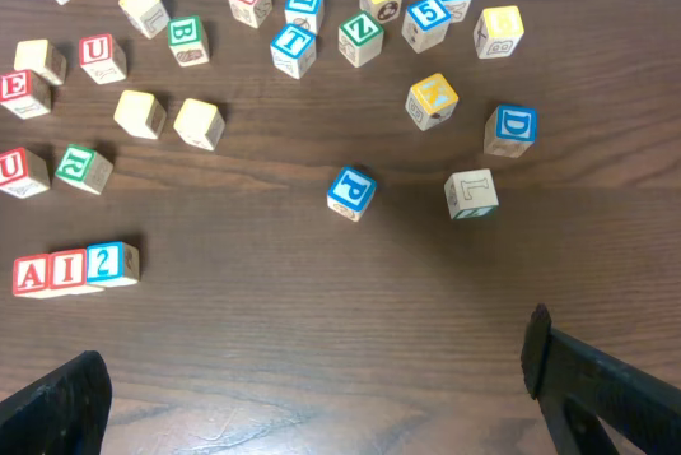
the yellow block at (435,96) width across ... 0.03 m
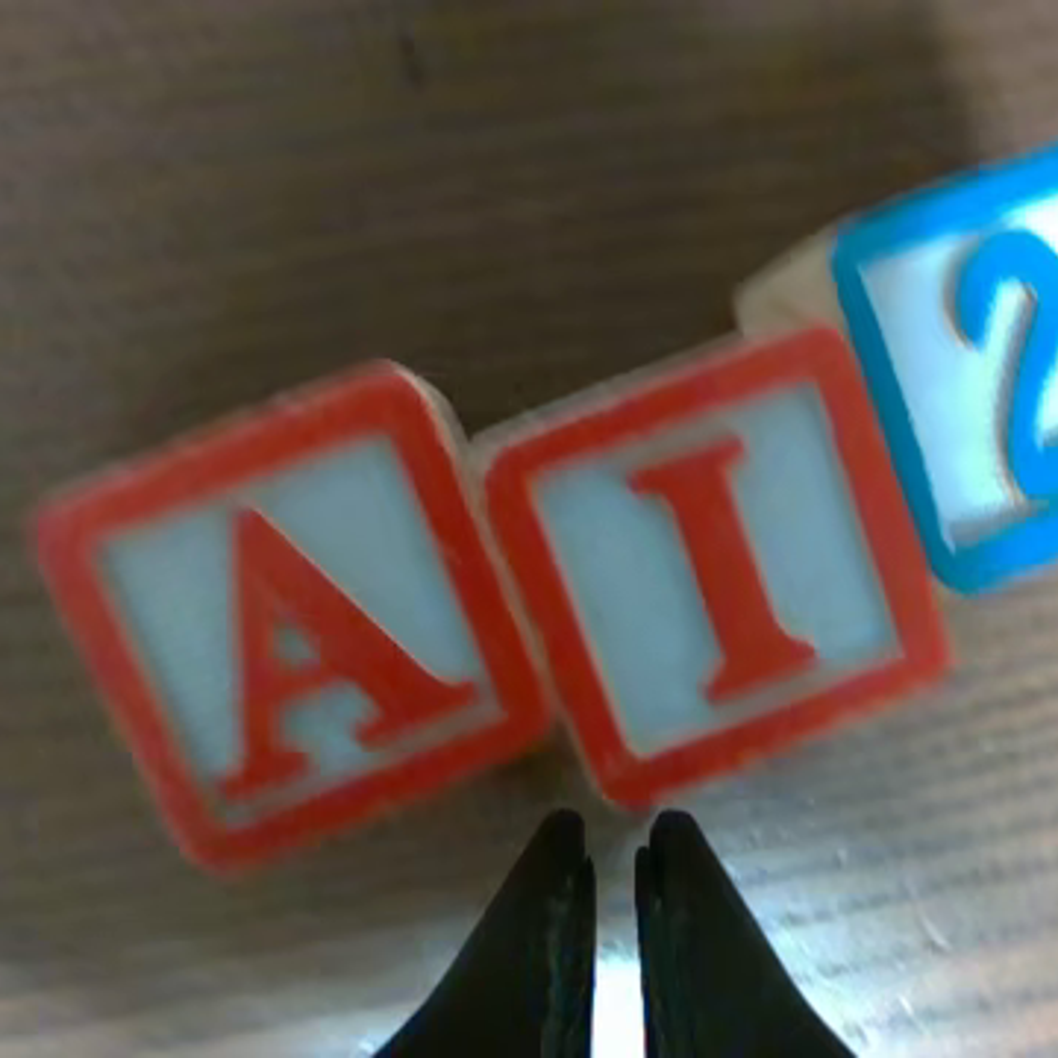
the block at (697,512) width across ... 0.03 m
